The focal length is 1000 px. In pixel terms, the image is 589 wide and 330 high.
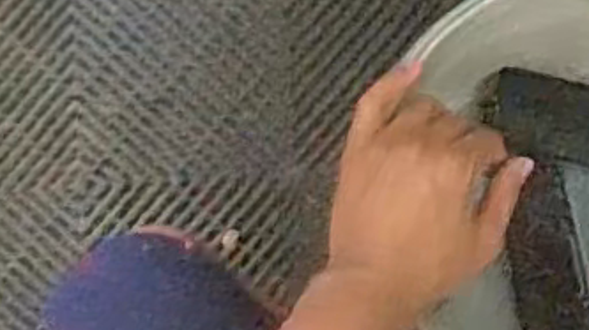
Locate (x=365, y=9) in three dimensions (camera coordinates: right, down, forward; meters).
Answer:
(0.068, -0.148, 0.956)

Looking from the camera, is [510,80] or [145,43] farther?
[145,43]

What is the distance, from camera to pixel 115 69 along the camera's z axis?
0.97 m

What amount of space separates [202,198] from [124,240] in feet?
0.27

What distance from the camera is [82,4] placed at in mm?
983

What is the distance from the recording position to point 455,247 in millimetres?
583

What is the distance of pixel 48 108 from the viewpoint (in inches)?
38.17

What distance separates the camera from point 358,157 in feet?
1.98

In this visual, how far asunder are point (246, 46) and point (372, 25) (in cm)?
12.2

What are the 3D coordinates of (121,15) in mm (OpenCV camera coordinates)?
(-166, -145, 980)

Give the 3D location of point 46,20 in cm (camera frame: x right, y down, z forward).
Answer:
(-23.8, -14.0, 98.3)

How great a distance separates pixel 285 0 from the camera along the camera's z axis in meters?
0.96

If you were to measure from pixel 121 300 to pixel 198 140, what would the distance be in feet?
0.55

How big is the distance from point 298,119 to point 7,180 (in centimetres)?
28.2

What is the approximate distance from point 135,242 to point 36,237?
95 millimetres

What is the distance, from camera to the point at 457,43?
0.70 meters

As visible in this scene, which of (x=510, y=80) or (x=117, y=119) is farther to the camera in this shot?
(x=117, y=119)

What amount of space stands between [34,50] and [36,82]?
0.03 m

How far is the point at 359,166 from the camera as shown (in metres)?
0.60

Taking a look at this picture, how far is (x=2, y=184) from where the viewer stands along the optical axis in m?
0.97
